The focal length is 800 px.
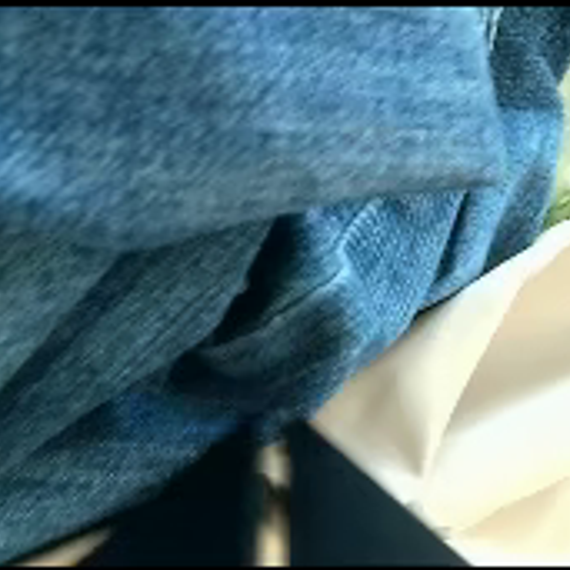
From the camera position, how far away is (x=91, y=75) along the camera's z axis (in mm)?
101

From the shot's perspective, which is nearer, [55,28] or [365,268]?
[55,28]

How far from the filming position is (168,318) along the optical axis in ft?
0.428

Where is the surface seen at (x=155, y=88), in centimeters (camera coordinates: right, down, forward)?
(-1.7, -2.5, 10.3)

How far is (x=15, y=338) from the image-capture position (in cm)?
11.3

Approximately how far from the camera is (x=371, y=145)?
0.118 meters

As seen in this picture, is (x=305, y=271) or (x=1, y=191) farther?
(x=305, y=271)

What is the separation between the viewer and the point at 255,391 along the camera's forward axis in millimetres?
175

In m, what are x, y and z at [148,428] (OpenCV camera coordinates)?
(-0.029, 0.030, 0.166)

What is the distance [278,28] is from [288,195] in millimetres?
23

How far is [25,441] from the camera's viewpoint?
0.131m

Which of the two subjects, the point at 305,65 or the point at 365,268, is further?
the point at 365,268

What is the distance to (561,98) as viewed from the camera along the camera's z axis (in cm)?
25.6

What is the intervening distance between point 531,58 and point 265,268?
0.431 ft

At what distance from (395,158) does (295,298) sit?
5.3 cm

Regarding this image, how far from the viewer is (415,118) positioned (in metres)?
0.122

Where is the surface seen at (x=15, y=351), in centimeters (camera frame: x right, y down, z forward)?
(-3.9, 1.0, 11.4)

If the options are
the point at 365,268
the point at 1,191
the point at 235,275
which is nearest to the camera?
the point at 1,191

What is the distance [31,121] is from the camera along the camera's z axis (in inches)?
3.92

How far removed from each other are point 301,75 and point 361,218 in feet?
0.281

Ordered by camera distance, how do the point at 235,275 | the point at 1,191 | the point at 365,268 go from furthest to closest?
the point at 365,268 → the point at 235,275 → the point at 1,191

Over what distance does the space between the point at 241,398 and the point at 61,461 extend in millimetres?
40
